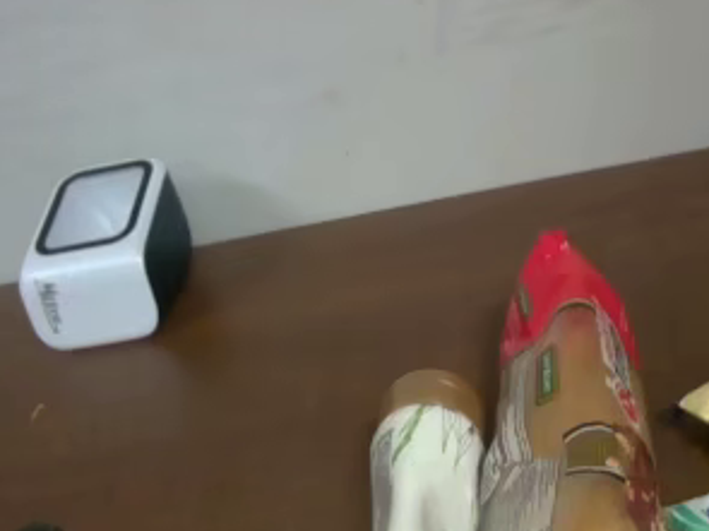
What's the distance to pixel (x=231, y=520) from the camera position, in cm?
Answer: Approximately 36.4 cm
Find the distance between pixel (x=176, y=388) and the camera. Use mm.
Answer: Approximately 480 mm
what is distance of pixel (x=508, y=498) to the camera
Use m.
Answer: Approximately 0.263 m
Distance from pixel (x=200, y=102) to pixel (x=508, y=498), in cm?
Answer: Approximately 43.9 cm
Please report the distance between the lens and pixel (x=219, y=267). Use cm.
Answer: Approximately 62.0 cm
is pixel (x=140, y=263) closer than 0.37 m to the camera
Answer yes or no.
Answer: No
